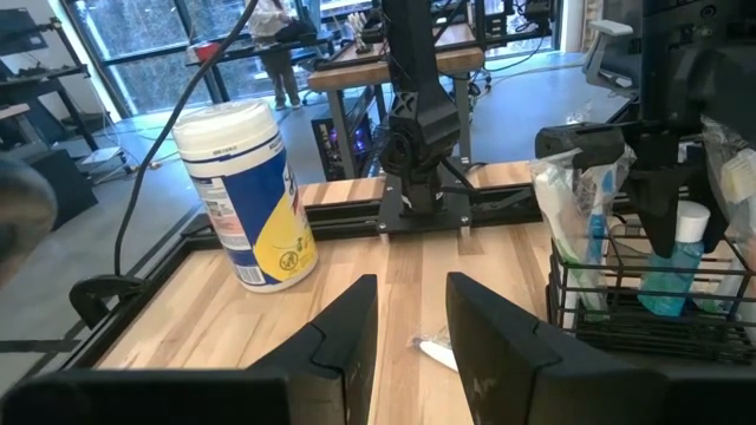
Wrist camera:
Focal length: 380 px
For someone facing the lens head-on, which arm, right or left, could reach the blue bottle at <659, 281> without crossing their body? left
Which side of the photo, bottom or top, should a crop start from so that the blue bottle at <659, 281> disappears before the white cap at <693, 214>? bottom
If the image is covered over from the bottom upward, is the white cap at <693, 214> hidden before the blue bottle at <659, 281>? no
